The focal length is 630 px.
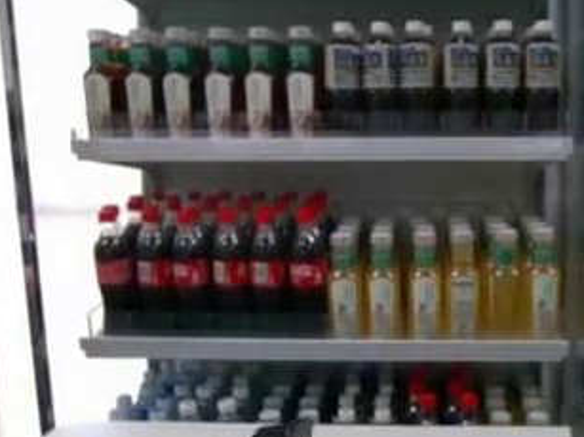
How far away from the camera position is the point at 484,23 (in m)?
1.33

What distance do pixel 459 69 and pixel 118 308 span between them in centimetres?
75.8

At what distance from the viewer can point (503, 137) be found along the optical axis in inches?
41.32

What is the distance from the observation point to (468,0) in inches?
51.76

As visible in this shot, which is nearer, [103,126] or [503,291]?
[503,291]

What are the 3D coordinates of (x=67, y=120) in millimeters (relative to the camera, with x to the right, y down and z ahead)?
(-595, -259, 1870)

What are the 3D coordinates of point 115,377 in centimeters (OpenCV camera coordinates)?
(-49.8, 45.8, 187.9)

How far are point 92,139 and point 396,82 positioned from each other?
549mm

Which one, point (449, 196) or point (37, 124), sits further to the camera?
point (37, 124)

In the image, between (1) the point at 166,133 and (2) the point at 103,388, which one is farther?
(2) the point at 103,388

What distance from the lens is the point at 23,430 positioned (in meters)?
2.04

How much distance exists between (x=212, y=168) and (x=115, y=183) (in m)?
0.44

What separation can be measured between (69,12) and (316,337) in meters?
1.21

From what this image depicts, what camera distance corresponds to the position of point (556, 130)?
3.492 ft

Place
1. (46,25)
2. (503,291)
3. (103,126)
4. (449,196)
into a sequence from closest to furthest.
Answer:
(503,291) → (103,126) → (449,196) → (46,25)

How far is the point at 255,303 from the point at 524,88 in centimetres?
62.0

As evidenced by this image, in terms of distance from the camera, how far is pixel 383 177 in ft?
4.65

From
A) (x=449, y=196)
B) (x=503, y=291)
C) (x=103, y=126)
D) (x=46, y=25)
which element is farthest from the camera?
(x=46, y=25)

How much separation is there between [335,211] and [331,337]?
0.38m

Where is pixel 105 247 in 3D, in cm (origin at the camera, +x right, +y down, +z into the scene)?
(-32.8, 5.7, 120.9)

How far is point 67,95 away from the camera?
1.86 meters

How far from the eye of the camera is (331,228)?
1.25m

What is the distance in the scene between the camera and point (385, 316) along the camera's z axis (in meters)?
1.11
